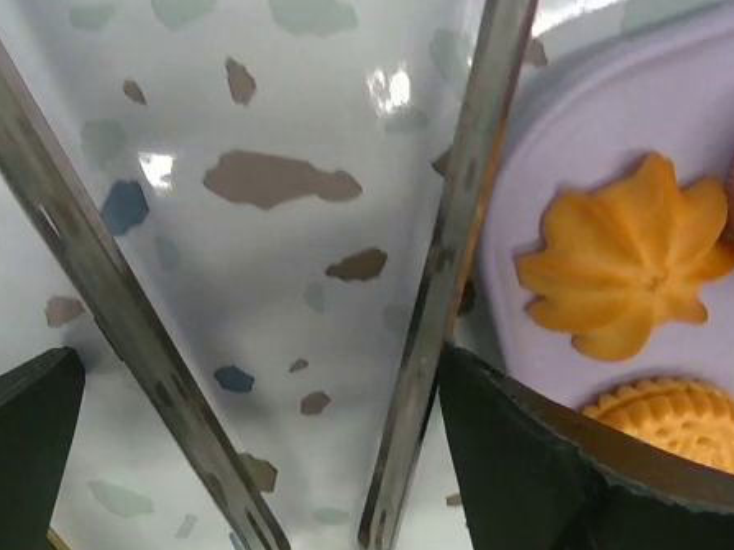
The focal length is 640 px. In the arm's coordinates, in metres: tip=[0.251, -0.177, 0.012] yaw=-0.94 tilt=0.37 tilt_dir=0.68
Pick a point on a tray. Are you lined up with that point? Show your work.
Tray: at (682, 92)
Spot straight below the gripper: (257, 356)
Offset right in the image ≈ 0.080 m
Offset up in the image ≈ 0.063 m
Image right, in the arm's axes = (cos(yaw), sin(yaw)) = (cos(-0.94), sin(-0.94)) = (0.590, -0.808)
Image up, in the arm's axes = (-sin(yaw), cos(yaw)) = (0.808, 0.590)
Move = offset right × image right + offset up × image up = 0.080 × (0.590, -0.808) + 0.063 × (0.808, 0.590) = (0.098, -0.027) m
Goal = tip + move = (0.251, -0.177) + (0.098, -0.027) = (0.349, -0.204) m
Distance to move = √(0.098² + (-0.027)²) = 0.102 m
Lined up (within 0.02 m)? 0.102 ≥ 0.02, so no
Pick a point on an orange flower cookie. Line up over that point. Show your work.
Orange flower cookie: at (628, 258)
Spot straight below the gripper: (257, 356)
Offset right in the image ≈ 0.073 m
Offset up in the image ≈ 0.034 m
Image right, in the arm's axes = (cos(yaw), sin(yaw)) = (cos(-0.94), sin(-0.94)) = (0.590, -0.808)
Image up, in the arm's axes = (-sin(yaw), cos(yaw)) = (0.808, 0.590)
Move = offset right × image right + offset up × image up = 0.073 × (0.590, -0.808) + 0.034 × (0.808, 0.590) = (0.071, -0.039) m
Goal = tip + move = (0.251, -0.177) + (0.071, -0.039) = (0.322, -0.216) m
Distance to move = √(0.071² + (-0.039)²) = 0.081 m
Lined up to begin with (within 0.02 m)? 0.081 ≥ 0.02, so no
